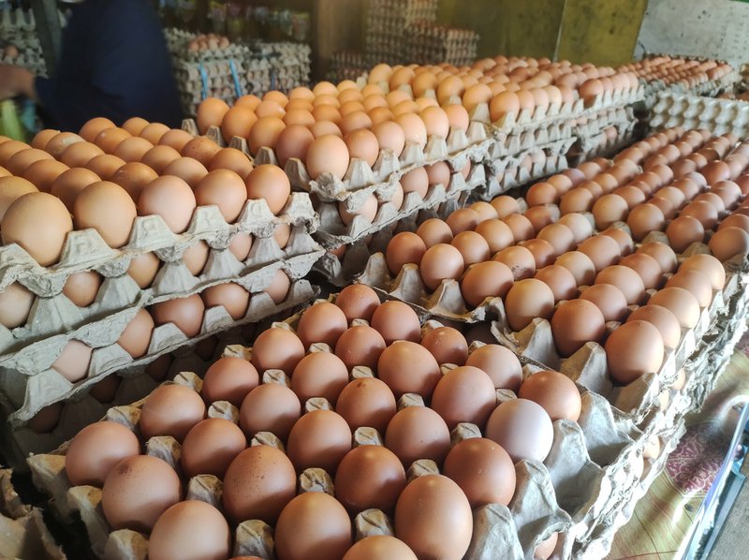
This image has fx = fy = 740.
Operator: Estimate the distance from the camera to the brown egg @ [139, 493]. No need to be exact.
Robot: 18 inches
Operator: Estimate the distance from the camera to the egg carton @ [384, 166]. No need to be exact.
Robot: 30 inches
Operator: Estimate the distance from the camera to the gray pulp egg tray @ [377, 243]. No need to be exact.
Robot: 33 inches
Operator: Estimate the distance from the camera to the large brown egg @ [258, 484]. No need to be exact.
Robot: 18 inches
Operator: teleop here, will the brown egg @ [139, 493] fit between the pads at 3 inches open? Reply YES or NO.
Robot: YES
